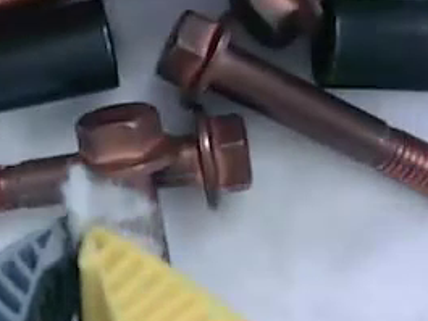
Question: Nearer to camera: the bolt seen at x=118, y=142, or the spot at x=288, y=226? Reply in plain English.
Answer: The nearer to the camera, of the bolt seen at x=118, y=142 and the spot at x=288, y=226, is the bolt seen at x=118, y=142.

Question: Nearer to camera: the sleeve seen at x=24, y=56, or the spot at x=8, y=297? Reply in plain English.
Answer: The nearer to the camera, of the sleeve seen at x=24, y=56 and the spot at x=8, y=297, is the spot at x=8, y=297.

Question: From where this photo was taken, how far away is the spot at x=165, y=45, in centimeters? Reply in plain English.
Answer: Measured from the camera, the spot at x=165, y=45 is 15.1 centimeters away.

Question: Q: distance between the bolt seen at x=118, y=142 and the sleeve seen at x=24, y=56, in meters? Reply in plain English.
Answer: The bolt seen at x=118, y=142 and the sleeve seen at x=24, y=56 sit about 0.026 meters from each other.

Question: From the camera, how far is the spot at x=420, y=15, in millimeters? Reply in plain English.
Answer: From the viewpoint of this photo, the spot at x=420, y=15 is 149 millimeters away.

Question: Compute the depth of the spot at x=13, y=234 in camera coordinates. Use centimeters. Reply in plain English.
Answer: The spot at x=13, y=234 is at a depth of 15.9 centimeters.

